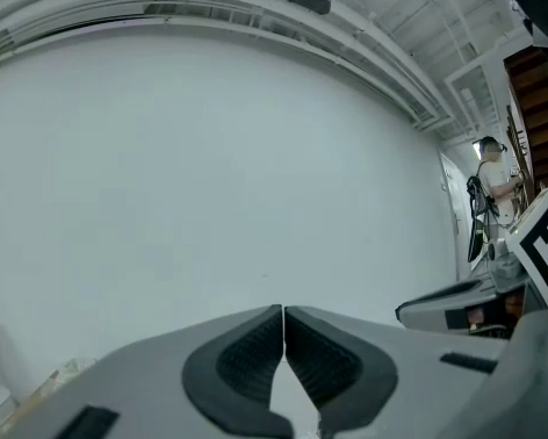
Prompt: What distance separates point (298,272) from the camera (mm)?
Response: around 800 millimeters

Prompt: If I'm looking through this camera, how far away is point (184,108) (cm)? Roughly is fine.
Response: around 68 centimeters

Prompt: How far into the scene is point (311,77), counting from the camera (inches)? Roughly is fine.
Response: around 39 inches

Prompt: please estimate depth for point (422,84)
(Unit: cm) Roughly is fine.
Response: around 131 centimeters

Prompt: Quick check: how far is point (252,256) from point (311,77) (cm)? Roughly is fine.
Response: around 121 centimeters

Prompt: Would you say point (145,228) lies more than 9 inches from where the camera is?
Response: yes

